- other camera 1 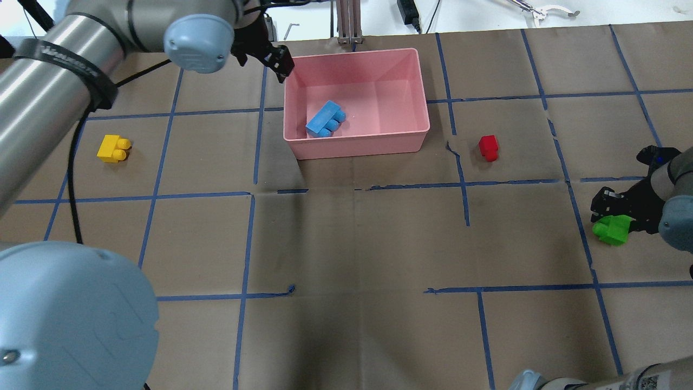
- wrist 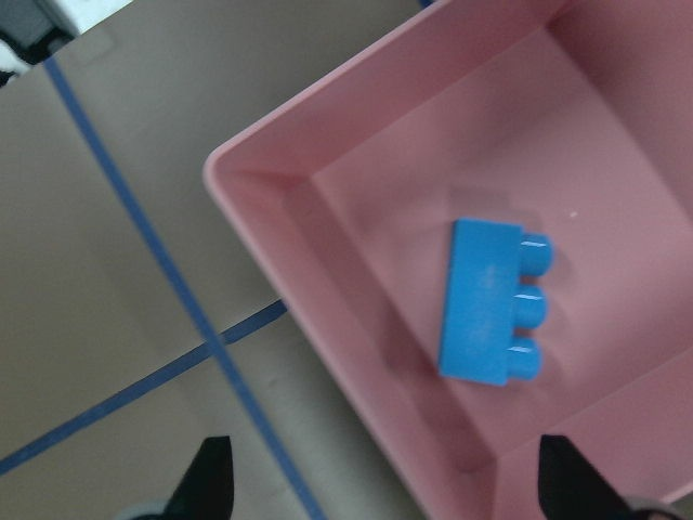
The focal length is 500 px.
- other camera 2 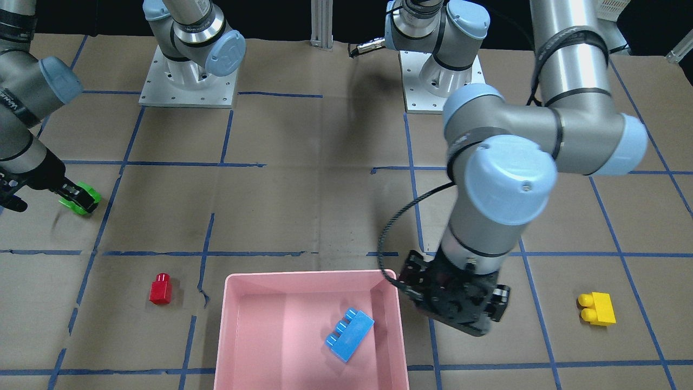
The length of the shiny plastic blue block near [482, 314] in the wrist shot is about nine centimetres.
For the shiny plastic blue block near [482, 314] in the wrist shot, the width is six centimetres.
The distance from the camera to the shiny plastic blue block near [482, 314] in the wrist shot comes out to twenty-nine centimetres.
